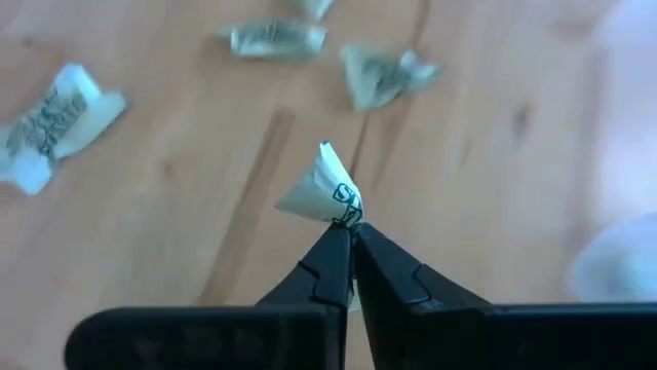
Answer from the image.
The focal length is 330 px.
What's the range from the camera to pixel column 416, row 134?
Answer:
approx. 169 mm
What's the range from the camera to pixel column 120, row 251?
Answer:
approx. 136 mm
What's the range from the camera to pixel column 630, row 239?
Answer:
approx. 167 mm
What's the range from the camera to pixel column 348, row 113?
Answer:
approx. 166 mm
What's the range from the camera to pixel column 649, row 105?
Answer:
approx. 198 mm
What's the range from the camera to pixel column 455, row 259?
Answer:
approx. 156 mm
